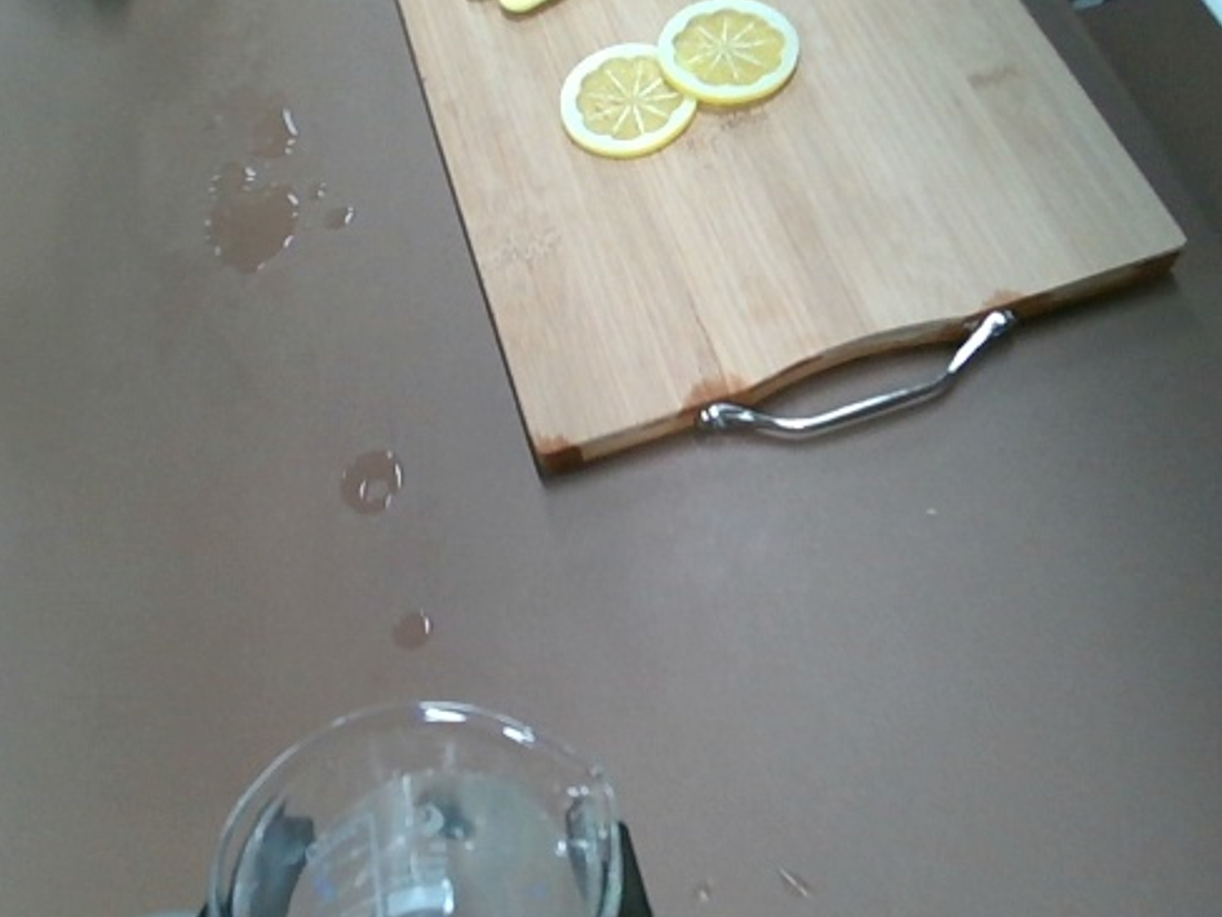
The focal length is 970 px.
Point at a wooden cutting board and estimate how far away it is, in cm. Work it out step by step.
Location: (932, 179)
Opposite edges: (456, 197), (1024, 10)
Apparent size = √((1024 - 456)² + (197 - 10)²) = 598 px
Physical size ≈ 23.8 cm
Distance = focal length · physical size / apparent size = 970 · 23.8 / 598 = 38.6 cm
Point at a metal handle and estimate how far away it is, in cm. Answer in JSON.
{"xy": [719, 417], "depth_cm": 35.1}
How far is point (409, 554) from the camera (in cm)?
36.9
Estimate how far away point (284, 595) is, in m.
0.37
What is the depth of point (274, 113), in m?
0.47
